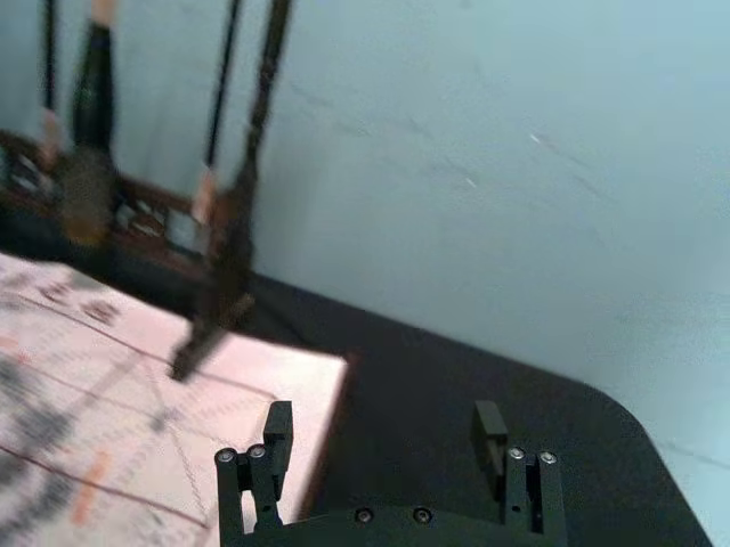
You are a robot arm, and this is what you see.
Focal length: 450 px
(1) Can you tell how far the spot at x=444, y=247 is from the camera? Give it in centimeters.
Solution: Maybe 42.1 cm.
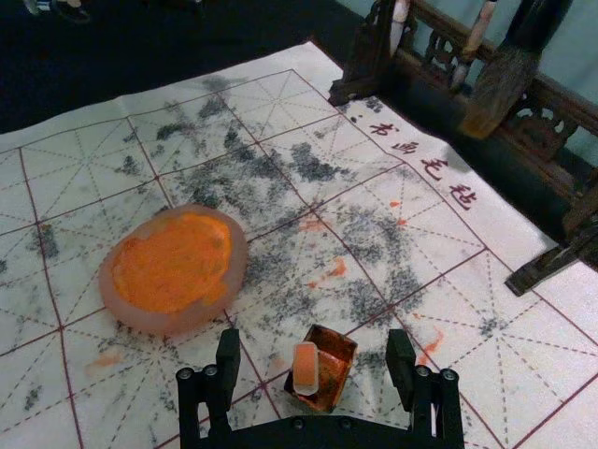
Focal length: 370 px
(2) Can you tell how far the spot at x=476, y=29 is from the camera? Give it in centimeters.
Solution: Maybe 25.6 cm.
